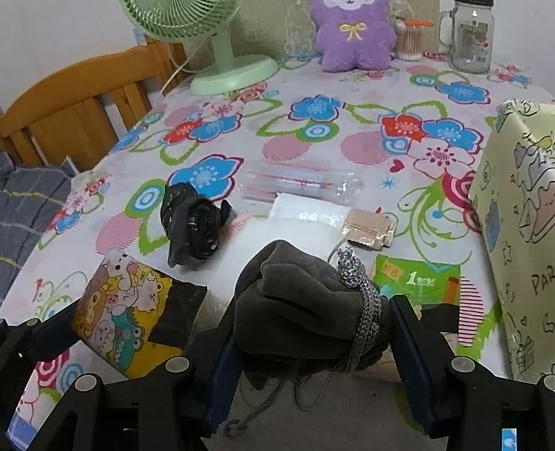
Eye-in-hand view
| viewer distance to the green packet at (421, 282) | 16 cm |
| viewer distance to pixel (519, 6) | 40 cm |
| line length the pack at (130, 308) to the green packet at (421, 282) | 15 cm |
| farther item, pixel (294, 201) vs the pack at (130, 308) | pixel (294, 201) |
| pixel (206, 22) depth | 41 cm |
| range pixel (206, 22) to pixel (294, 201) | 36 cm |
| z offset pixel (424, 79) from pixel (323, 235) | 23 cm |
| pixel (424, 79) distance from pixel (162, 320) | 49 cm |
